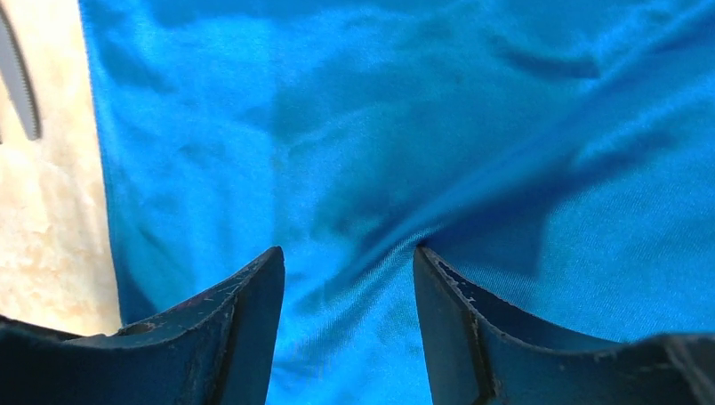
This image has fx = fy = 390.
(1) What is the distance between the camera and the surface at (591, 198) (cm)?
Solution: about 11.6 cm
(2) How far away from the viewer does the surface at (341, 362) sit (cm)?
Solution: about 17.5 cm
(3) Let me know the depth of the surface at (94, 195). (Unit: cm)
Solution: about 23.0 cm
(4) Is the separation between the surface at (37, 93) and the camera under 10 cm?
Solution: no
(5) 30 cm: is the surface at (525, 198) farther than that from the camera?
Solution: no
